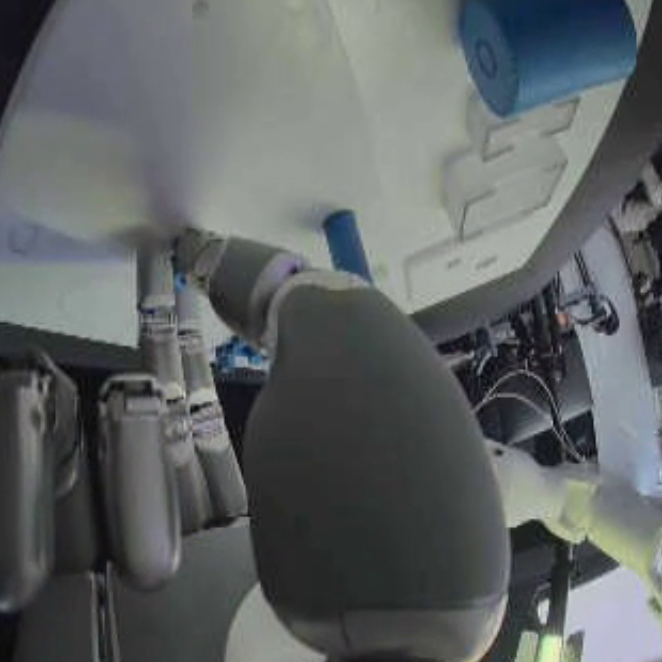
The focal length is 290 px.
> From this vantage point, how far off is the board located at 240,82? Answer in a sentence.
The distance between the lens and the board located at 240,82 is 7.5 cm.
> Less than 8.8 cm from the camera: is that where the blue peg located at 347,240 is? Reply YES or NO.
NO
> What depth does the camera see the spot at pixel 259,178 at? Answer in a sentence.
The spot at pixel 259,178 has a depth from the camera of 11.1 cm.
> Tell me the distance between the camera and the spot at pixel 69,75. Answer in a sentence.
The distance from the camera to the spot at pixel 69,75 is 4.5 cm.
> Please identify which of the spot at pixel 233,212 and the spot at pixel 310,56 is nearest the camera. Answer in a sentence.
Between the spot at pixel 310,56 and the spot at pixel 233,212, the nearer to the camera turns out to be the spot at pixel 310,56.
